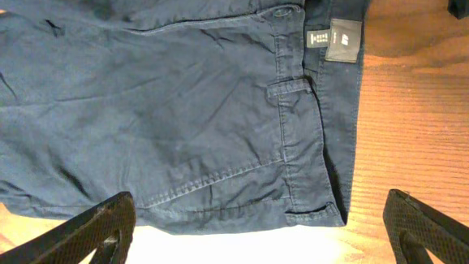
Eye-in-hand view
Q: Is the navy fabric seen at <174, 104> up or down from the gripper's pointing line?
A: Down
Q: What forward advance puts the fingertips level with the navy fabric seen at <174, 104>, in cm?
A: Approx. 20.2 cm
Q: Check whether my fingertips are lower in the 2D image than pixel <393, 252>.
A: No
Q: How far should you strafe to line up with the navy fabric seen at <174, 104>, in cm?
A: Left: 9.5 cm
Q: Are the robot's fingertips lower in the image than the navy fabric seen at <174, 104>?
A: Yes
